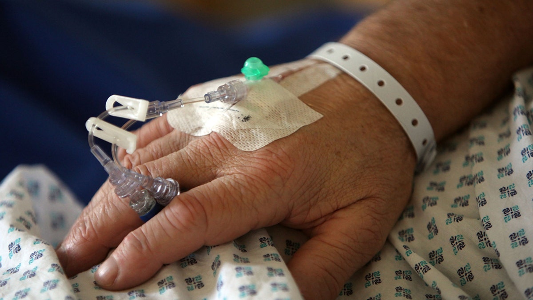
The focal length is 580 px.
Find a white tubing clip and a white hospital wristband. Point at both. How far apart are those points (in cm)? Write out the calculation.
White tubing clip: at (112, 134), depth: about 25.9 cm
White hospital wristband: at (385, 95), depth: about 31.6 cm
Difference in the image plane: about 13.5 cm
Depth difference = 31.6 - 25.9 = 5.7 cm
Distance = sqrt(difference in the image plane^2 + depth difference^2) = sqrt(13.5^2 + 5.7^2) = 14.7 cm
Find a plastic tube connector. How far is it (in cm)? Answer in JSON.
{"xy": [127, 186], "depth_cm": 25.6}
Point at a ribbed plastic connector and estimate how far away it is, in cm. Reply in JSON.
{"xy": [228, 93], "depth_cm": 29.0}
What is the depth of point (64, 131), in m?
0.41
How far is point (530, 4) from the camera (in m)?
0.35
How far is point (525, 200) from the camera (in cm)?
27.3
